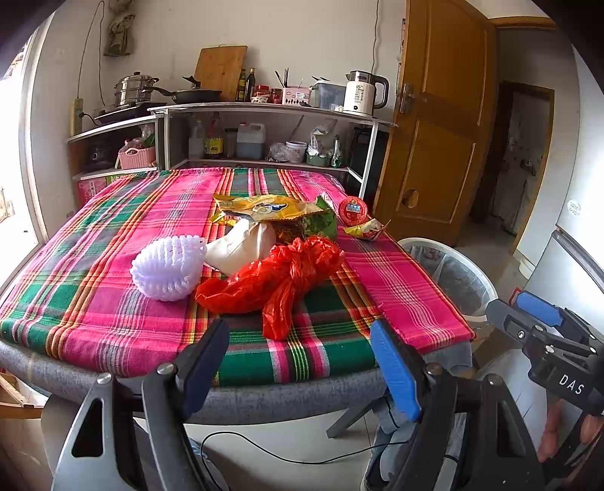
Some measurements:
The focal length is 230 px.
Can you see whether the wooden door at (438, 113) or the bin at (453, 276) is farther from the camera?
The wooden door.
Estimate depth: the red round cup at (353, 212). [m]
0.350 m.
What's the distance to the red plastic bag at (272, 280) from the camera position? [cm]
17.7 cm.
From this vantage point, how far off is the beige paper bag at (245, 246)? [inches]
8.9 in.
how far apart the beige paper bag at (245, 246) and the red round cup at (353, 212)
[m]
0.194 m.
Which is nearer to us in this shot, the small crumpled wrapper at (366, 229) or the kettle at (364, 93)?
The small crumpled wrapper.
